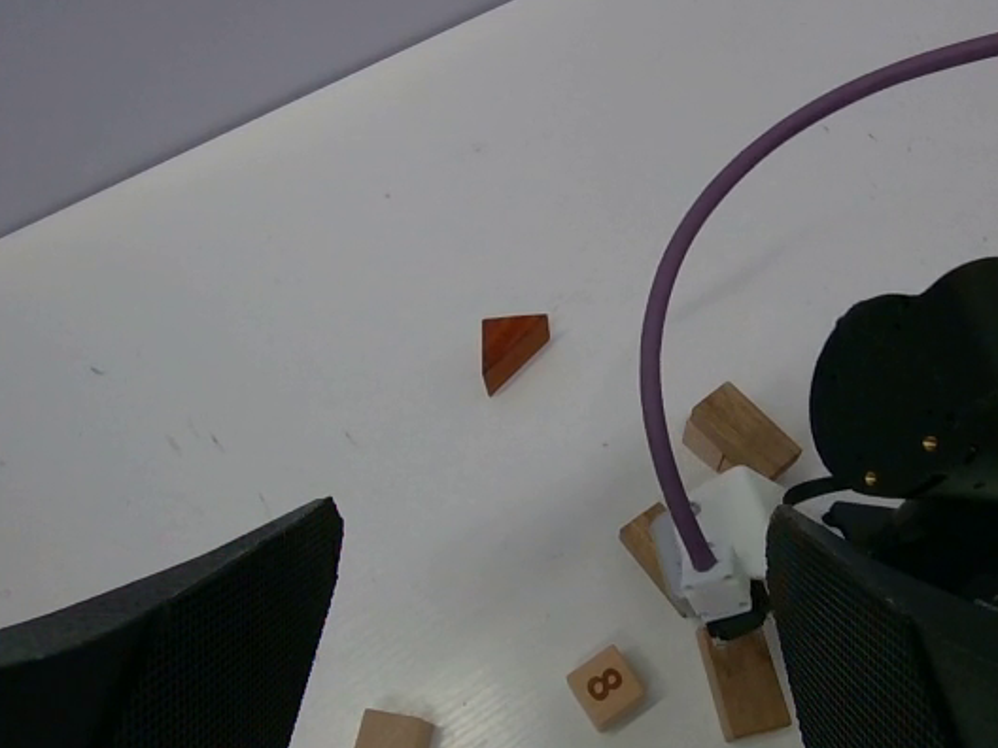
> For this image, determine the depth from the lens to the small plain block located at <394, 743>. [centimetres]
Looking through the camera, the small plain block located at <394, 743> is about 36.2 centimetres away.
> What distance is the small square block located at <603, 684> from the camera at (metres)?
Looking through the camera, the small square block located at <603, 684> is about 0.371 metres away.
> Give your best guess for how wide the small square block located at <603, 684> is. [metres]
Side to side, the width of the small square block located at <603, 684> is about 0.031 metres.
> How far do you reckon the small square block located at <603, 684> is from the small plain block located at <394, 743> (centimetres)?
The 3D distance between the small square block located at <603, 684> and the small plain block located at <394, 743> comes to 10.7 centimetres.
